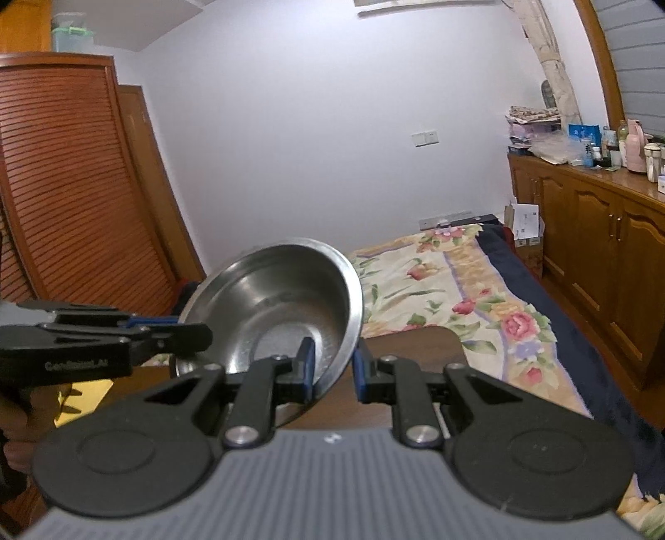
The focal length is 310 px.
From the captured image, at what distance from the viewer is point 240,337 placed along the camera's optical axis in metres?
0.19

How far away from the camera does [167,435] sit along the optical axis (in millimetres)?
51

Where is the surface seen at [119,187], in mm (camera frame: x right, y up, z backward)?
(-950, 376, -1082)

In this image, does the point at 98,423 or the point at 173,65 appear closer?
the point at 98,423

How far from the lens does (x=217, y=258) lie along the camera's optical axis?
2.40 m

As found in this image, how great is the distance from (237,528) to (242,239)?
2388mm

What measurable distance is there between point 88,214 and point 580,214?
2.14 m

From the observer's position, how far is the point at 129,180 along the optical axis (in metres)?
1.15

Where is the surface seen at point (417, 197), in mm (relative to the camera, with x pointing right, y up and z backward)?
(566, 515, -2026)

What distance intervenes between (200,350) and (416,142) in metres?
2.02

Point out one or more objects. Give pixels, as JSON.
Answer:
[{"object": "louvered wooden door", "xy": [71, 200]}]

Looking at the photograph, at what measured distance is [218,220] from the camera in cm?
226.1

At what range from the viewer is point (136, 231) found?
1175 millimetres

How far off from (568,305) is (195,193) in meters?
2.65

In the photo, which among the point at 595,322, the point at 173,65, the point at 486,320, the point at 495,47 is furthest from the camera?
the point at 173,65

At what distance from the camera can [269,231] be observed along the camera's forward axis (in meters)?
2.25

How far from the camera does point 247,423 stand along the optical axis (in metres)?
0.07

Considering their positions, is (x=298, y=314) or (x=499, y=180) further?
(x=499, y=180)
